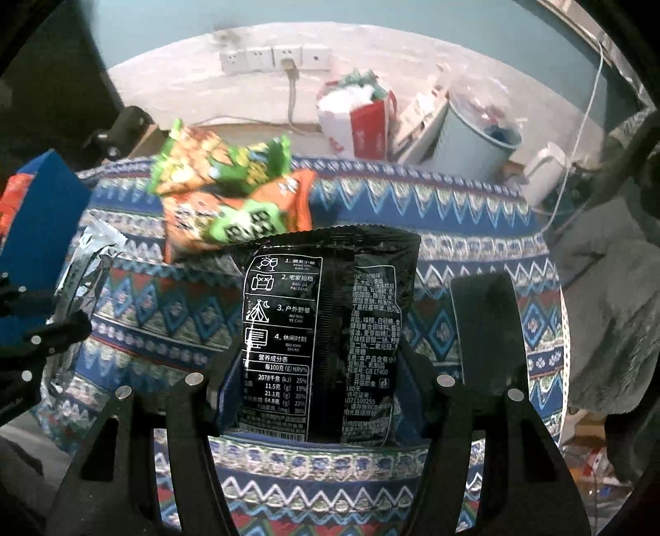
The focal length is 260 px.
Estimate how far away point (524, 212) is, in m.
0.229
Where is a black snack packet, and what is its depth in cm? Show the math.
Location: (328, 296)
Opposite edges: (242, 327), (400, 337)
Span in the image = √((400 − 242)² + (337 − 327)²) = 158 px
Actual span ≈ 6.3 cm
Depth = focal length × actual span ÷ span in the image = 260 × 6.3 ÷ 158 = 10.4 cm
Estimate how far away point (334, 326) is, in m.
0.096
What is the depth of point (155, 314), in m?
0.209
